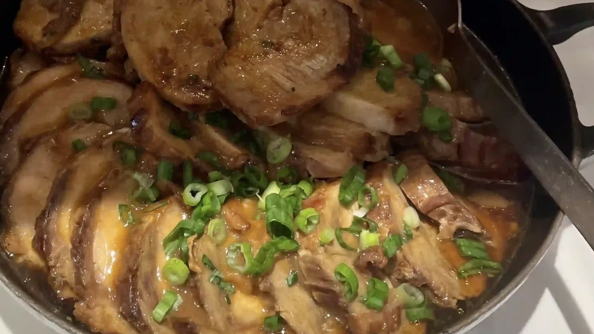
<question>Estimate the distance from the camera to the cooked meat stack. Report lengths in millimeters.</question>
<answer>474 millimeters</answer>
<question>depth from camera for the fatty pork belly slice near x=104, y=256
Report lengths in millimeters.</question>
<answer>440 millimeters</answer>
